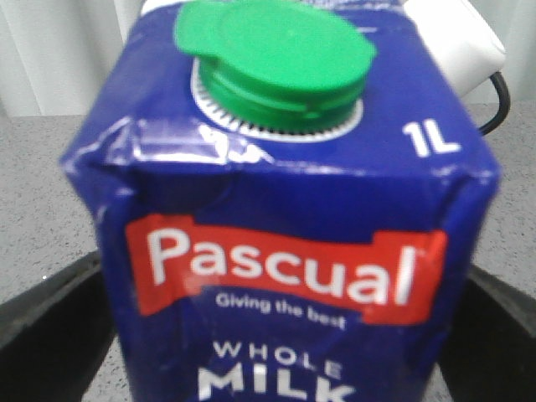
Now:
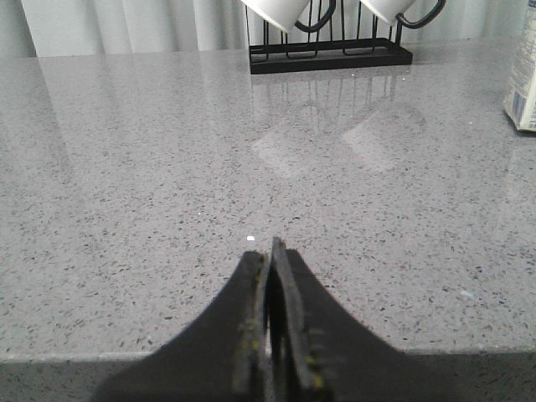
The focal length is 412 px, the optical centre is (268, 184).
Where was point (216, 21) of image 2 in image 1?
hidden
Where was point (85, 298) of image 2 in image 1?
out of view
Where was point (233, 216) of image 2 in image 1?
out of view
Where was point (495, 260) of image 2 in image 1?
out of view
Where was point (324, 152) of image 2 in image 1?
out of view
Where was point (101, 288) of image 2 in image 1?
out of view
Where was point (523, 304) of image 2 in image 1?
out of view
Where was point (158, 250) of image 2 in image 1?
out of view
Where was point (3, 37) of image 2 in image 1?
out of view
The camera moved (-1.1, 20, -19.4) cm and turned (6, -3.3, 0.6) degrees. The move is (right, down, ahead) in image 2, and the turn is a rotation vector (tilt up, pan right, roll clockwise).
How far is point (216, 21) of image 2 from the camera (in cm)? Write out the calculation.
In image 1: hidden, so can't triangulate
Depth ~ 70.6 cm
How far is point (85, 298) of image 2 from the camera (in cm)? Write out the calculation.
In image 1: out of view, so can't triangulate
Depth ~ 20.4 cm
